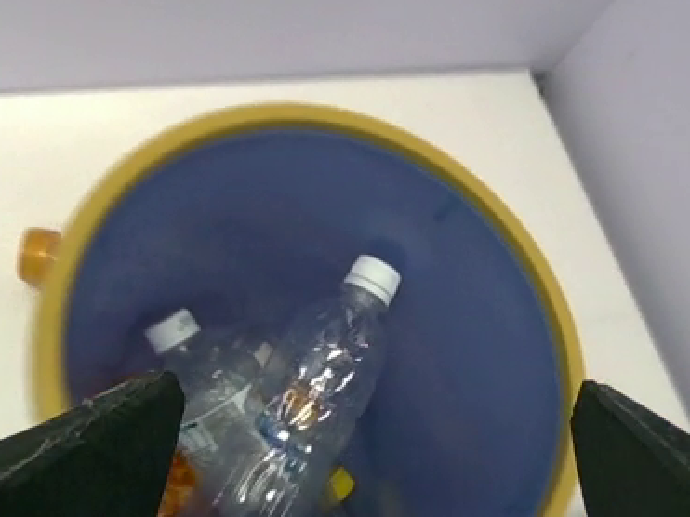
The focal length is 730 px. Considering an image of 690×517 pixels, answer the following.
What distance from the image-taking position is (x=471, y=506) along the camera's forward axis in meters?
0.375

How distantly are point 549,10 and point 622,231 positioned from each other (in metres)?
0.252

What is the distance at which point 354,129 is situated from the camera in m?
0.369

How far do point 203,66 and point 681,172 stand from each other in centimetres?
47.5

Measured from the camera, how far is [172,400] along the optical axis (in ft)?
0.496

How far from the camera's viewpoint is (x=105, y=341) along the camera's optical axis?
387 millimetres

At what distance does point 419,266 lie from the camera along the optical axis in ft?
1.397

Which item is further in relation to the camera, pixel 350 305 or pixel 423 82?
pixel 423 82

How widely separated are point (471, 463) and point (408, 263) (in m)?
0.121

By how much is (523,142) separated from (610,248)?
150 mm

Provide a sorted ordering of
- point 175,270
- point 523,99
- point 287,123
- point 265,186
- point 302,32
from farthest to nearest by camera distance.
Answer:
1. point 523,99
2. point 302,32
3. point 175,270
4. point 265,186
5. point 287,123

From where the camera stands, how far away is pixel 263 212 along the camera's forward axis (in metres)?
0.412

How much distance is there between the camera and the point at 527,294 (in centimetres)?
37.3

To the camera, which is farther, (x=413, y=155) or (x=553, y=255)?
(x=553, y=255)

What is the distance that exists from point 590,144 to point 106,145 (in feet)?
1.687

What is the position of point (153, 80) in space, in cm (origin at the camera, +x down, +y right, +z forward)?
(-15.2, -16.3, 65.2)

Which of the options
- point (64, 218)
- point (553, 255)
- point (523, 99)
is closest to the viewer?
point (64, 218)

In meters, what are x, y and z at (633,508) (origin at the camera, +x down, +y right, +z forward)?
(0.038, 0.044, 0.105)

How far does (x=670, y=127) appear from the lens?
726 mm

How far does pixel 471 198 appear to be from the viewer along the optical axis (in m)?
0.378

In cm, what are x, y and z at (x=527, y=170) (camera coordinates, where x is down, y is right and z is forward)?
(-9.5, 19.7, 78.1)

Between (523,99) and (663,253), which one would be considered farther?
(523,99)

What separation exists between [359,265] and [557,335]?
13.0 centimetres
